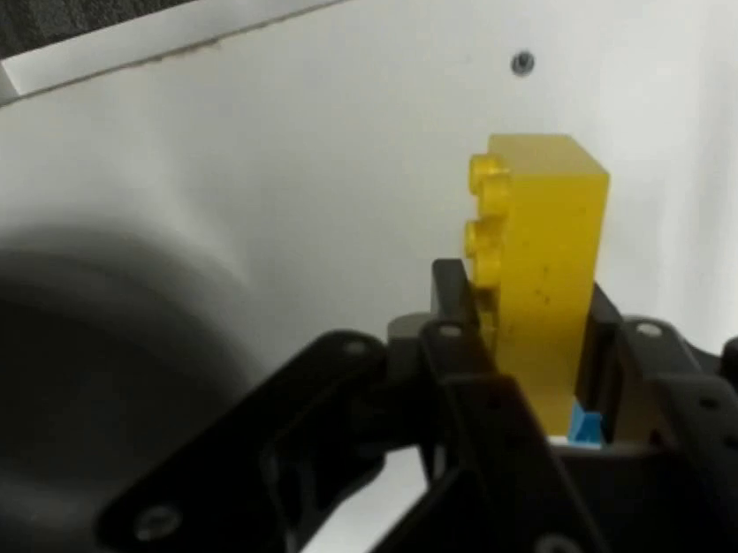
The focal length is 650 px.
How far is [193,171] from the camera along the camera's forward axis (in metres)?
0.261

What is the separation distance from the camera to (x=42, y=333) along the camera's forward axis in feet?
0.823

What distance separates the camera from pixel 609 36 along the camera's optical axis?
0.254 m

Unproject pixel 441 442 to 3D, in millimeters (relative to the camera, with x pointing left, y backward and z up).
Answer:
(-12, -104, -27)

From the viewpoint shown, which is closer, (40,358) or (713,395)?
(713,395)

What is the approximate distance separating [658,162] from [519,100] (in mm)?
71

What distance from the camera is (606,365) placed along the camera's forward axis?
135 millimetres

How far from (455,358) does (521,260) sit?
0.099 feet

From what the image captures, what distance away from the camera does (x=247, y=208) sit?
26.9 cm

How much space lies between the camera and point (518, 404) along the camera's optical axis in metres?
0.096

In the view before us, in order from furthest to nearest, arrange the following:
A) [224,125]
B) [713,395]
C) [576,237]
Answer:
1. [224,125]
2. [576,237]
3. [713,395]

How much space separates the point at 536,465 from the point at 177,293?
0.747 feet

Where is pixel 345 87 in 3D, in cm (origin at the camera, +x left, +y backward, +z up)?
(0.9, -25.3, 7.4)

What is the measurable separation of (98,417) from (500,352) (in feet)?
0.635

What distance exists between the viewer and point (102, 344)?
0.838 ft

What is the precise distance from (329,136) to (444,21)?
6.2 centimetres

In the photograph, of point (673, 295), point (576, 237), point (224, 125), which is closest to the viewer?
point (576, 237)

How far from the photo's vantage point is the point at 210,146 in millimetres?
258

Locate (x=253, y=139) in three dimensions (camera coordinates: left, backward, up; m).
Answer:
(0.046, -0.258, 0.055)

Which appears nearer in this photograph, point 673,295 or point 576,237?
point 576,237

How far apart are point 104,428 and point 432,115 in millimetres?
186

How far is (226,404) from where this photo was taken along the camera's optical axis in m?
0.223

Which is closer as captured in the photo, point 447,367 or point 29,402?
point 447,367
